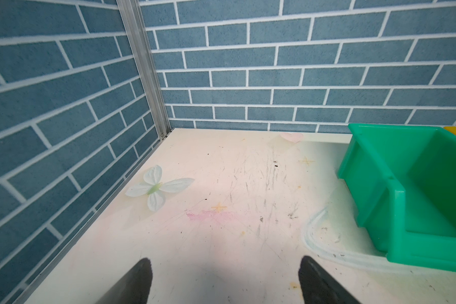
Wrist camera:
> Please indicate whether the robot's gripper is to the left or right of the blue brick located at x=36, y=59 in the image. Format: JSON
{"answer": "right"}
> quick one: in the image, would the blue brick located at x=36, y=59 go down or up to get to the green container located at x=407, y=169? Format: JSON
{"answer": "down"}
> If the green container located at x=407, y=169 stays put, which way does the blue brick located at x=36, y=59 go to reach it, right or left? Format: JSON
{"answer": "right"}
